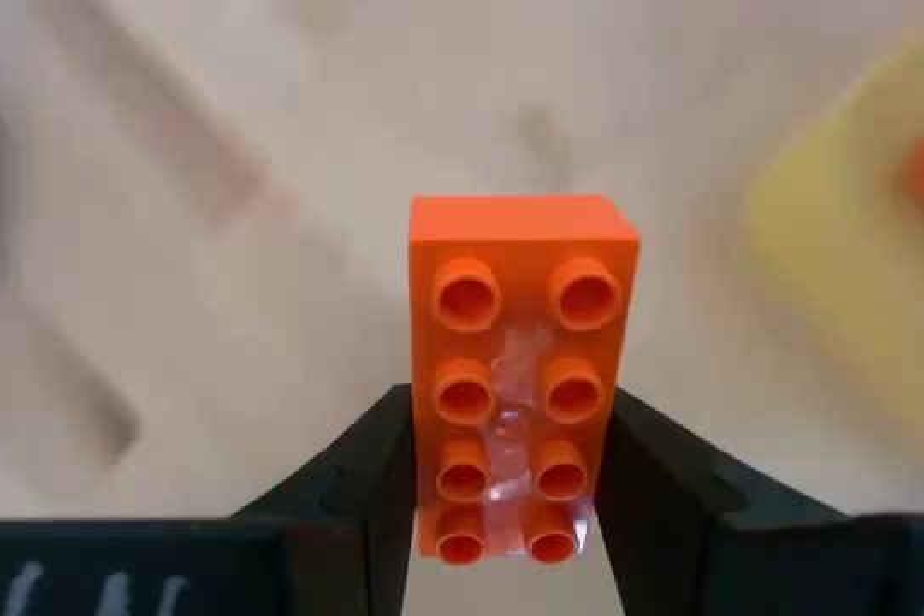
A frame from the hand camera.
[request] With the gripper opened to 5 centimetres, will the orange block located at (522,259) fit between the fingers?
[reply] yes
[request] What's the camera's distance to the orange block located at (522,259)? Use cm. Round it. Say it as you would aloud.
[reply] eight centimetres
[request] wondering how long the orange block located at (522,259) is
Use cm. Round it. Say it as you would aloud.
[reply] six centimetres
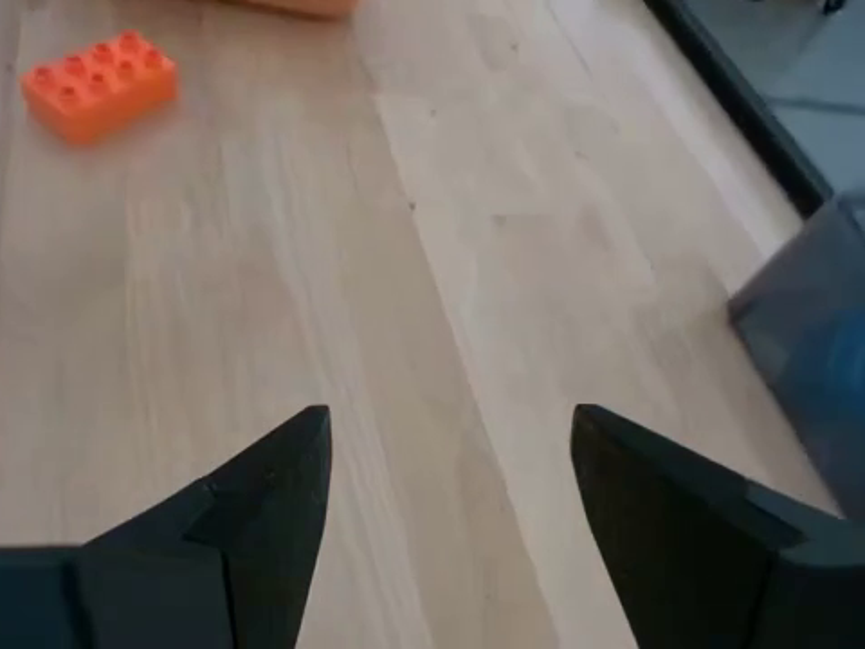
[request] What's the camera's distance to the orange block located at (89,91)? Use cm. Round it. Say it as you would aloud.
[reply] twenty-seven centimetres
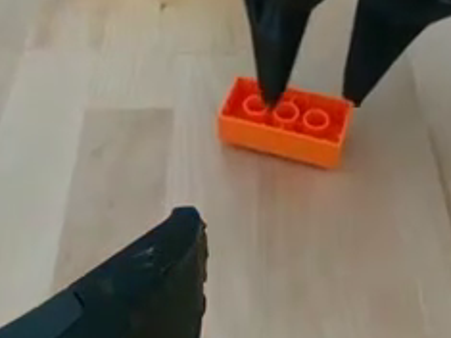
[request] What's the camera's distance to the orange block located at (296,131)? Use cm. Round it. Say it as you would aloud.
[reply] thirty-two centimetres
